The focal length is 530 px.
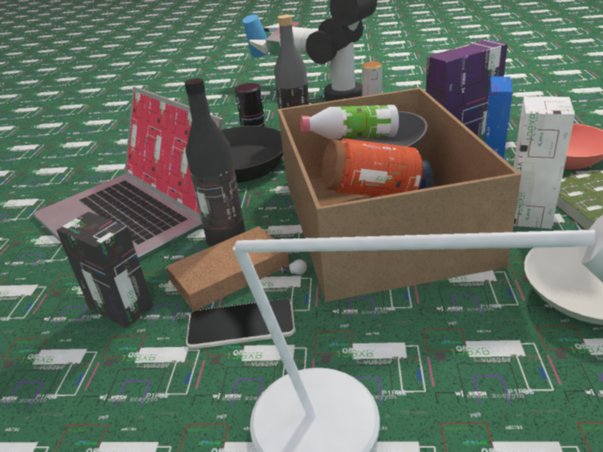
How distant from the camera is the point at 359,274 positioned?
2.640 ft

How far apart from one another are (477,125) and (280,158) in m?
0.471

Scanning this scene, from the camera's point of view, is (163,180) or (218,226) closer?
(218,226)

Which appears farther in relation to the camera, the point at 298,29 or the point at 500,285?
the point at 298,29

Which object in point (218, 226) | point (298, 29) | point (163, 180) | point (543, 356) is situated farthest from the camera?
point (298, 29)

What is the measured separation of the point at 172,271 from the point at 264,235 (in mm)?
170

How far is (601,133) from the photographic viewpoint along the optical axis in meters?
1.110

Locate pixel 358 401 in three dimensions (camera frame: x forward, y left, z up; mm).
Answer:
(641, -69, -213)

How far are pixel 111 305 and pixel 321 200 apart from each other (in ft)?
1.520

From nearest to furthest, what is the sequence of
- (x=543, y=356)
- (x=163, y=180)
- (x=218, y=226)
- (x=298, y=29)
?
(x=543, y=356), (x=218, y=226), (x=163, y=180), (x=298, y=29)

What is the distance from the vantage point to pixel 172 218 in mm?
1048

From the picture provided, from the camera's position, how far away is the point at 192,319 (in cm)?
80.5

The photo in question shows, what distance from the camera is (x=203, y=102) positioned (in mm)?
842

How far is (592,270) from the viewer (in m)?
0.374

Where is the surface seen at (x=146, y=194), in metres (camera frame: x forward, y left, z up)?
(1.142, 0.335, 0.068)

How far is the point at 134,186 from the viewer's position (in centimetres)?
118.0

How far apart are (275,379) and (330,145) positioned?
0.385 meters

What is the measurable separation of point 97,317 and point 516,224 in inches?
28.77

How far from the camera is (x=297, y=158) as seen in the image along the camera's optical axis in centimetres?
86.7

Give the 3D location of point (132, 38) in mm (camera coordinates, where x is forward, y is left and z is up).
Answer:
(2460, 789, 874)

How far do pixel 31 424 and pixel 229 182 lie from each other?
46.0 cm

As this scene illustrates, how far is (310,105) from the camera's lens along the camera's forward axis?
3.486 ft

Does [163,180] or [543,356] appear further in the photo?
[163,180]
